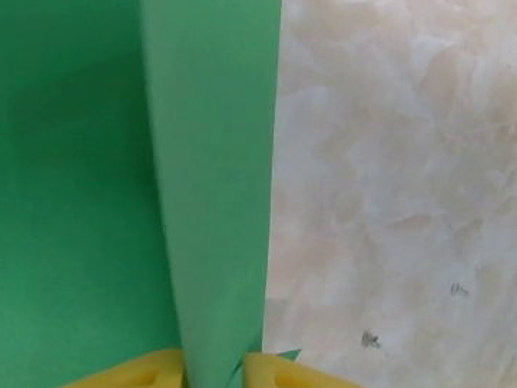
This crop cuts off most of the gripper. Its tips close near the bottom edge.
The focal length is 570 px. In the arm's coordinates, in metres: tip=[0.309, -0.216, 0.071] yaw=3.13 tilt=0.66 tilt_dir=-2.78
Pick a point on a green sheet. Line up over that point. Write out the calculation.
Green sheet: pixel (45, 232)
Spot straight below the gripper: (81, 267)
Gap right in the image ≈ -0.008 m
Gap up in the image ≈ 0.010 m
Image right, in the arm's axes = (cos(yaw), sin(yaw)) = (cos(3.13), sin(3.13)) = (-1.000, 0.012)
Image up, in the arm's axes = (-sin(yaw), cos(yaw)) = (-0.012, -1.000)
Move = gap right × image right + gap up × image up = -0.008 × (-1.000, 0.012) + 0.010 × (-0.012, -1.000) = (0.008, -0.010) m
New position = tip + move = (0.309, -0.216) + (0.008, -0.010) = (0.317, -0.226) m
Length of the move = √(0.008² + (-0.010)²) = 0.013 m
Already lined up (within 0.02 m)? 0.013 < 0.02, so yes
